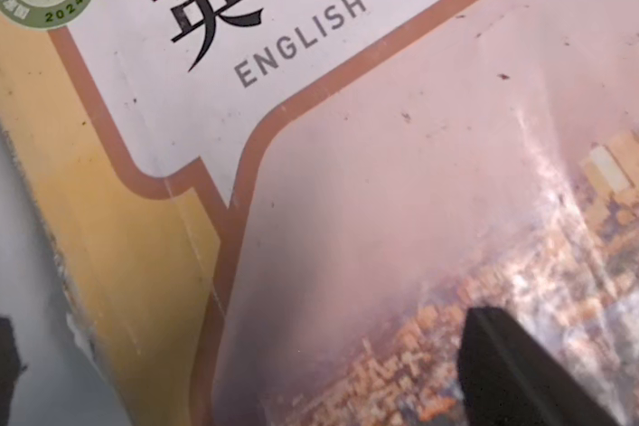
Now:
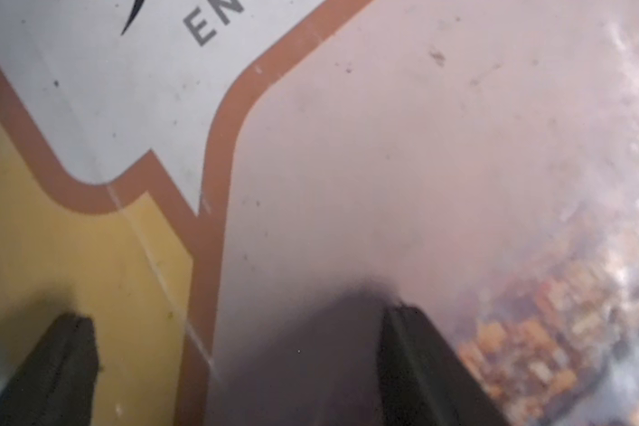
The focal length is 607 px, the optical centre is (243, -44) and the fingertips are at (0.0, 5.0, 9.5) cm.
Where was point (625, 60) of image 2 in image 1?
[525, 134]
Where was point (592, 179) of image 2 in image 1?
[499, 211]
